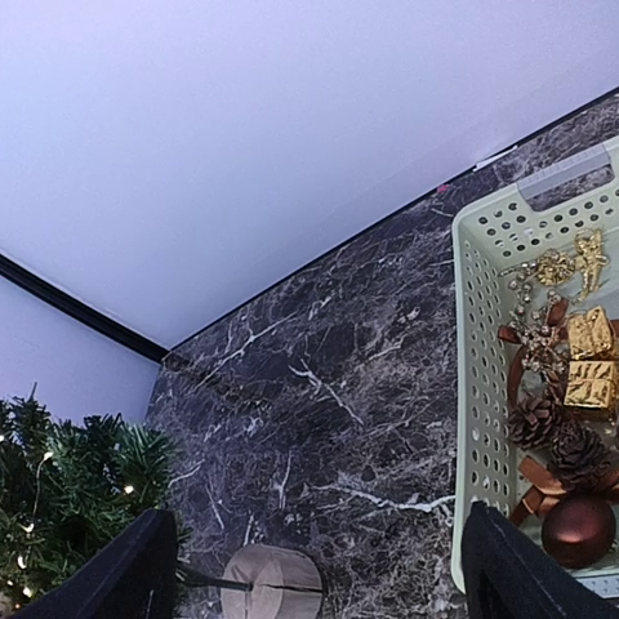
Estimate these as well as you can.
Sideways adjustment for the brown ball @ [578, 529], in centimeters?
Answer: 15.1 cm to the right
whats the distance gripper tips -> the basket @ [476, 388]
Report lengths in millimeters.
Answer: 218 mm
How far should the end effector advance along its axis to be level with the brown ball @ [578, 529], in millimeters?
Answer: 69 mm
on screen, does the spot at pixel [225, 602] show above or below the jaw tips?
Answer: below
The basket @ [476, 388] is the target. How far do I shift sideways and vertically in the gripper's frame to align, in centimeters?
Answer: 10.6 cm to the right and 8.3 cm down
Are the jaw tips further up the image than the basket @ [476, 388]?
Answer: no
